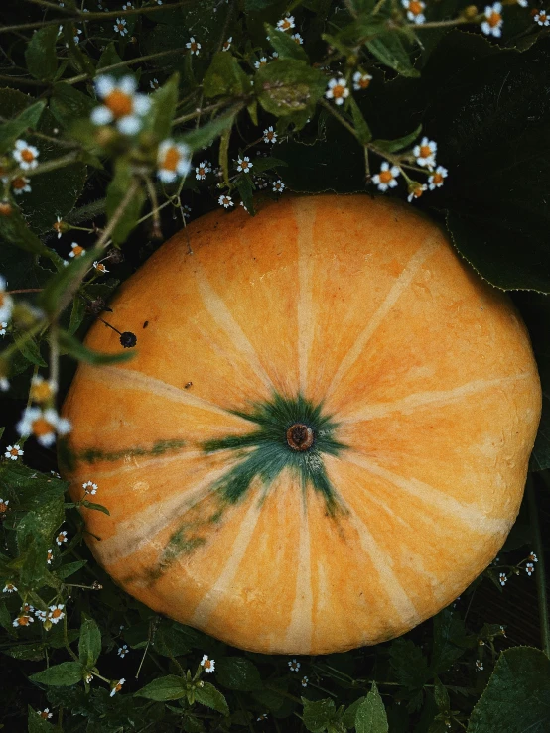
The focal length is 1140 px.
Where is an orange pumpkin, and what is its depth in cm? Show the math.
Position in the image: (306, 426)
Edges: (119, 580), (484, 283)
Apparent span = √((484 - 119)² + (580 - 283)²) = 471 px
Real span ≈ 24.0 cm
Depth = focal length × real span / apparent span = 1140 × 24.0 / 471 = 58.1 cm
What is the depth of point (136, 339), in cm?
60.0
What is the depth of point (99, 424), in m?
0.606
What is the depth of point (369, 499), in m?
0.570
